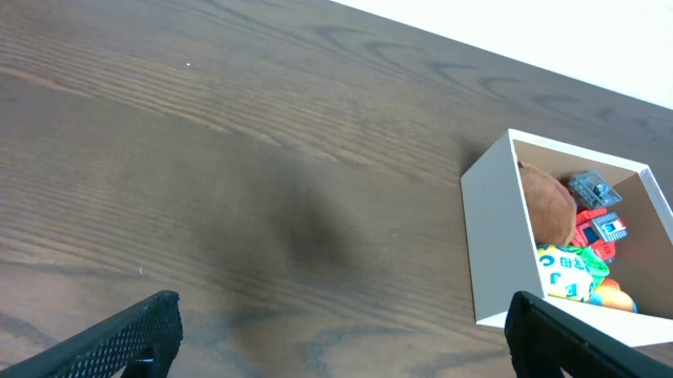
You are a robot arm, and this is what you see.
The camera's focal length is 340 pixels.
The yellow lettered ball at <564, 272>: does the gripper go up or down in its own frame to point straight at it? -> down
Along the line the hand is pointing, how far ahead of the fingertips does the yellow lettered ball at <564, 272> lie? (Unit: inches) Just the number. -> 7
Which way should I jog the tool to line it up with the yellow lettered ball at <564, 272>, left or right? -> right
